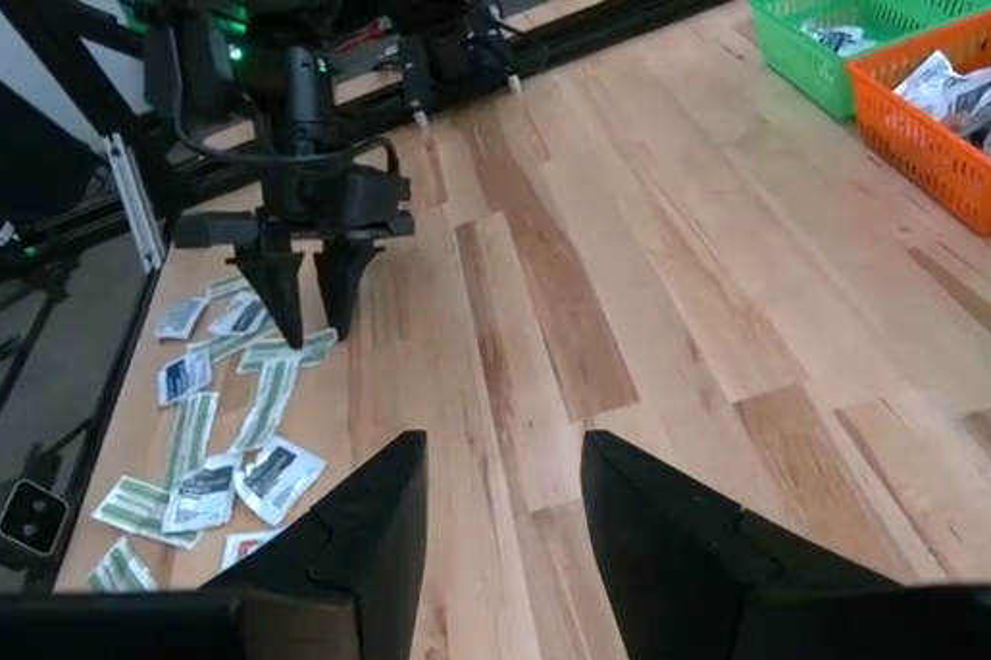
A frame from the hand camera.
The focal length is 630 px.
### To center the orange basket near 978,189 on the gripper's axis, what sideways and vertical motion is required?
27.9 cm to the right; 1.7 cm up

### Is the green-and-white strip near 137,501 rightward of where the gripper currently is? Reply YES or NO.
NO

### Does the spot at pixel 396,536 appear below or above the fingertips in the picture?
below

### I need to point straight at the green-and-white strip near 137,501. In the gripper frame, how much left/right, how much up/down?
23.2 cm to the left; 19.8 cm down

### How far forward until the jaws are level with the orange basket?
25.5 cm

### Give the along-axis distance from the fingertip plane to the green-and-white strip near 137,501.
27.0 cm

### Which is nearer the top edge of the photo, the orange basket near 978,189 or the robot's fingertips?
the orange basket near 978,189

